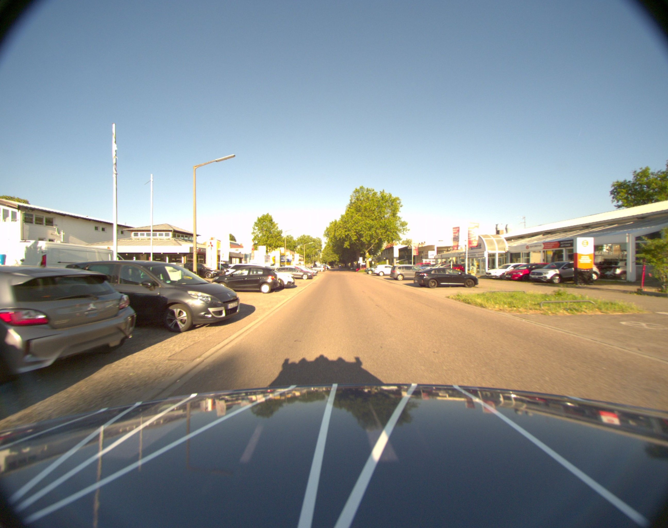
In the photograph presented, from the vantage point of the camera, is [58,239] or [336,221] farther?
[336,221]

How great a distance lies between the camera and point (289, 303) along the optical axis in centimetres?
1095

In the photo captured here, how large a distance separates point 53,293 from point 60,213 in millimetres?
40259

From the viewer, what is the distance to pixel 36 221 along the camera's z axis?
90.5 ft

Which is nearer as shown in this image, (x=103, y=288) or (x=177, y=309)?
(x=103, y=288)

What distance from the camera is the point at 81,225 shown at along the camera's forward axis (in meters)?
32.4

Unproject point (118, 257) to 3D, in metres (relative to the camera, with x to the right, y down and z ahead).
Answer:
(-14.33, -0.59, 15.51)

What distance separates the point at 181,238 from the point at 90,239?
38.5 feet

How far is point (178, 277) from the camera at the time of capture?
6.12 metres

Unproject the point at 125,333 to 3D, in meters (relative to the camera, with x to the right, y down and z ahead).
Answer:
(-3.52, 1.12, 3.94)

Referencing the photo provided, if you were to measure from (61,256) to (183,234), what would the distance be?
2632 centimetres

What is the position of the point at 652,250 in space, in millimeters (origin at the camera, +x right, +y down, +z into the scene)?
(14963, -754, 11056)

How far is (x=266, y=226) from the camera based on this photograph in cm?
5822

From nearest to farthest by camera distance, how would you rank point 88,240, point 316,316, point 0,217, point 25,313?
1. point 25,313
2. point 316,316
3. point 0,217
4. point 88,240

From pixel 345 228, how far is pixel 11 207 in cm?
4563

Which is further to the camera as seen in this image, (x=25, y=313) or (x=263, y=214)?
(x=263, y=214)

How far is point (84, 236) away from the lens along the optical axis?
32779mm

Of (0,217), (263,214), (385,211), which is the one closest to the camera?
(0,217)

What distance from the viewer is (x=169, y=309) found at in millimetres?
5159

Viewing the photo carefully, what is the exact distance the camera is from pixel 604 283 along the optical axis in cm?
1467

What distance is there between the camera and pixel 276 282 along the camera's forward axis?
13.8 metres

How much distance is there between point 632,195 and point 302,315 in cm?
7208

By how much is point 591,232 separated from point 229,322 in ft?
88.5
